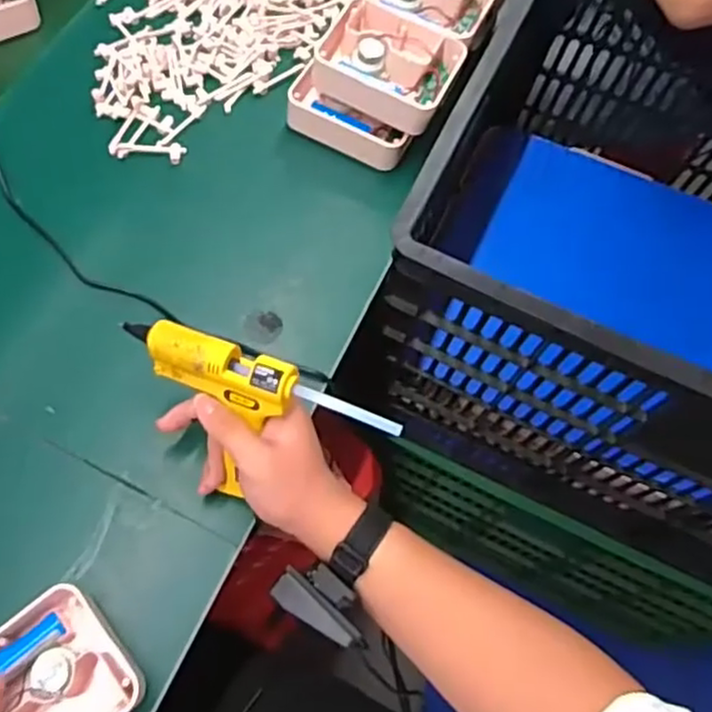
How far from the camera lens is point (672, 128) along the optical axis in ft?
3.02

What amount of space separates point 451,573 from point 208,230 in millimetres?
386

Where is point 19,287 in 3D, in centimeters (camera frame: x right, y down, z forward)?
(-31.2, -6.4, 60.3)

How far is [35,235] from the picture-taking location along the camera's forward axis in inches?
24.52

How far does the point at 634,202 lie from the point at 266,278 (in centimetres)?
59.2

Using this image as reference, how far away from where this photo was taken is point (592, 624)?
123.5 centimetres

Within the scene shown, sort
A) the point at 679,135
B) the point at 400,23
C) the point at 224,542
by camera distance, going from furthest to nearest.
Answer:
the point at 679,135
the point at 400,23
the point at 224,542

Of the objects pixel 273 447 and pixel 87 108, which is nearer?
pixel 273 447

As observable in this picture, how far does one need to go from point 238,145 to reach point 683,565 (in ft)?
2.48

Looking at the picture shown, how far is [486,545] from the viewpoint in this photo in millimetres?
1201

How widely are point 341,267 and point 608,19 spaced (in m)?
0.47

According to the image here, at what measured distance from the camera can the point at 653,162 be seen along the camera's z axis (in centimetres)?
97.7

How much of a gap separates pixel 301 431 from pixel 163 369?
0.11 metres

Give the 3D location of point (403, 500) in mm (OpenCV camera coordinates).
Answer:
(75, 245, 1195)

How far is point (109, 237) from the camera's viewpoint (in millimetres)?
637

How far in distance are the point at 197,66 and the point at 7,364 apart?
0.38 metres

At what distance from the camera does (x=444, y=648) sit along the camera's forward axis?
0.50 meters

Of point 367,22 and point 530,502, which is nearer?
point 367,22

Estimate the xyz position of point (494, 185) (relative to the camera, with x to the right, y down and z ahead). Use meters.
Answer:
(0.178, -0.229, 0.940)

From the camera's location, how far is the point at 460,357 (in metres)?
0.72

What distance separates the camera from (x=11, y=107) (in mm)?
665

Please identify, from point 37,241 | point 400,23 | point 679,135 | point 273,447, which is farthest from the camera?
point 679,135
